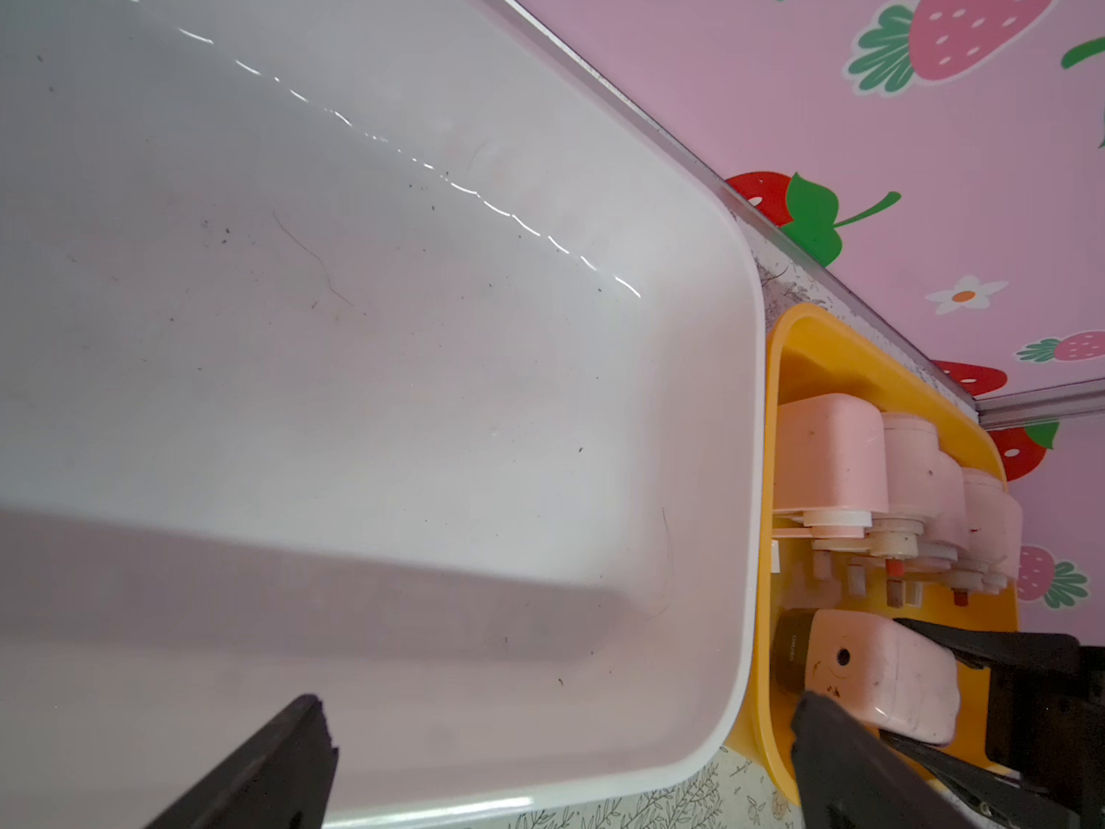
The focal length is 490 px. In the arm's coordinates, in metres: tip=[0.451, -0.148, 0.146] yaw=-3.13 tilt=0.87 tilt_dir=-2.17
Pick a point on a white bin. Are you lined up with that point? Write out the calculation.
White bin: at (341, 360)
Spot straight below the gripper: (392, 627)
Offset right in the picture ≈ -0.029 m
Offset up in the picture ≈ 0.100 m
Picture right, in the arm's axes = (cos(yaw), sin(yaw)) = (cos(-3.13), sin(-3.13)) = (-1.000, -0.012)
Picture up, in the arm's axes = (-sin(yaw), cos(yaw)) = (0.012, -1.000)
Move = offset right × picture right + offset up × picture up = -0.029 × (-1.000, -0.012) + 0.100 × (0.012, -1.000) = (0.030, -0.100) m
Target = tip + move = (0.451, -0.148) + (0.030, -0.100) = (0.481, -0.248) m
Distance to move = √(0.030² + (-0.100)²) = 0.104 m
Lined up (within 0.02 m)? 0.104 ≥ 0.02, so no
